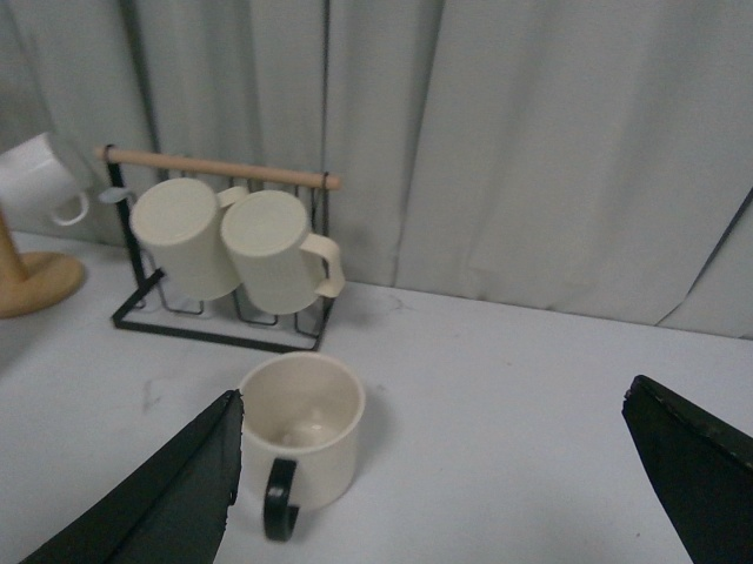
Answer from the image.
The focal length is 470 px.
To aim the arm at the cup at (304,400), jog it 2.9 inches left and 8.8 inches down.
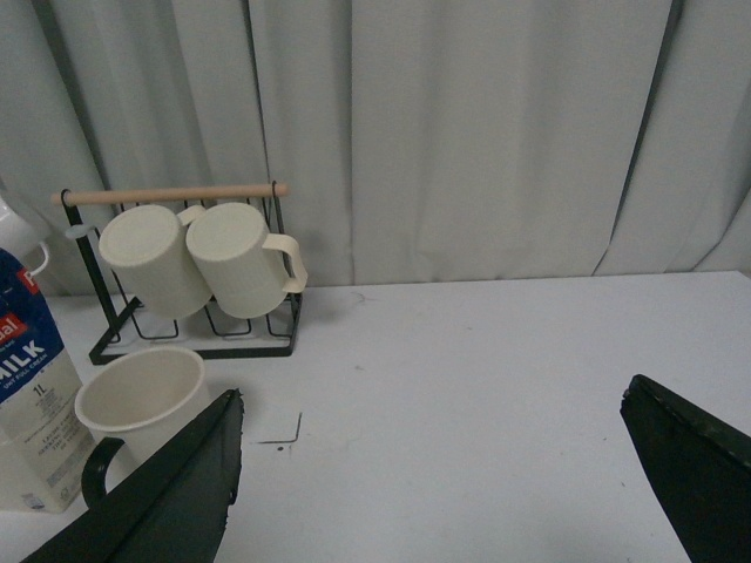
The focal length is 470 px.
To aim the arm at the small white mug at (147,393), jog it 8.3 inches left and 8.5 inches down.
